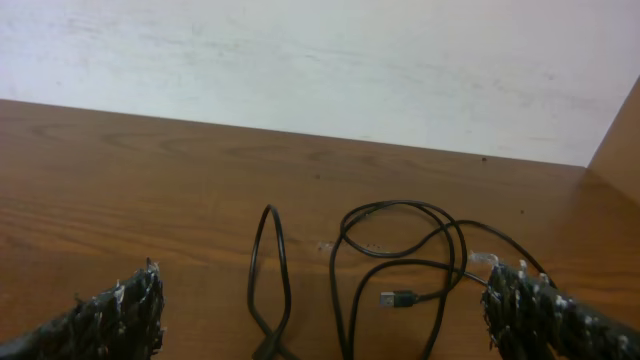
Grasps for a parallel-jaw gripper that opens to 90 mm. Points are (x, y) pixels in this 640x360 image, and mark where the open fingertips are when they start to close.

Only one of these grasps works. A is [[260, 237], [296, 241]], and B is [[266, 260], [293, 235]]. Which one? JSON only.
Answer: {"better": "A", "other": "slips"}

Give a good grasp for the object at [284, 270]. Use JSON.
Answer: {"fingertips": [[266, 240], [291, 236]]}

